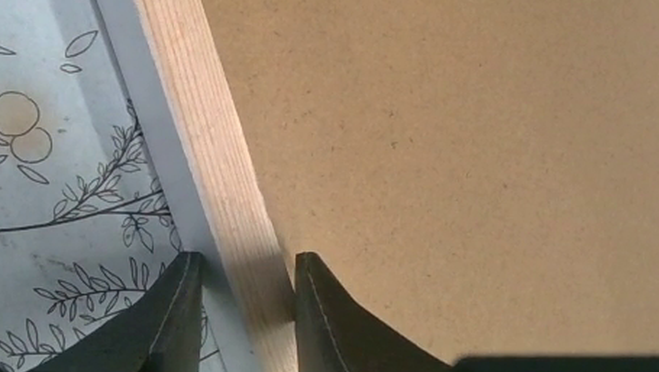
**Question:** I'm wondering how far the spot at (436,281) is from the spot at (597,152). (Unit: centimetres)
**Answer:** 9.0 centimetres

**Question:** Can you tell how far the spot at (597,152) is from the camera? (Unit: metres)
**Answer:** 0.238 metres

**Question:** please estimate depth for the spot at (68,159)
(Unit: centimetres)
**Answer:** 13.4 centimetres

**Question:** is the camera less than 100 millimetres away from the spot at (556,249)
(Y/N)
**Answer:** N

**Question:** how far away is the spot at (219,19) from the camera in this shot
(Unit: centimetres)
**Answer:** 14.7 centimetres

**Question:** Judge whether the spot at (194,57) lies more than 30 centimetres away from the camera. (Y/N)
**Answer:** N

